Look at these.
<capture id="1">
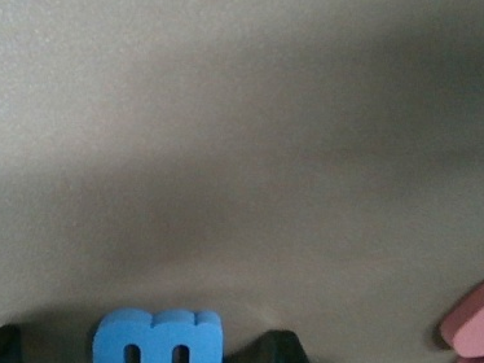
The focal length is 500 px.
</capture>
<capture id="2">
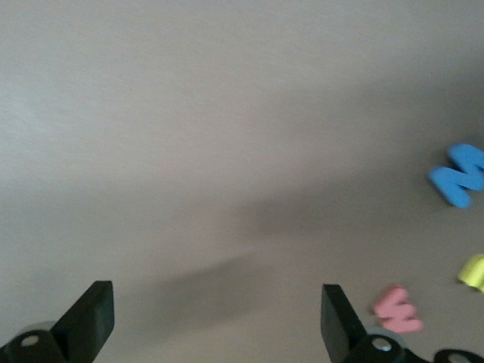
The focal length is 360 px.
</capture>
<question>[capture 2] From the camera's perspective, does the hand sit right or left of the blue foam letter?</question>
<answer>left</answer>
